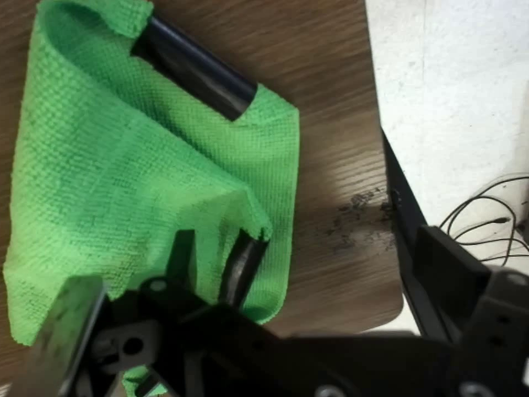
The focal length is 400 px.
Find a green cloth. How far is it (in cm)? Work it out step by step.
Pixel: (139, 169)
Edge pixels: (13, 166), (294, 189)
Span in pixels = sqrt((294 - 13)^2 + (189 - 166)^2) = 282 px
Actual span ≈ 12.0 cm
Depth = focal length * actual span / span in pixels = 400 * 12.0 / 282 = 17.0 cm
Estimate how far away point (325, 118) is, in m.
0.180
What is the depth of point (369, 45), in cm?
16.3
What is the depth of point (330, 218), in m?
0.214
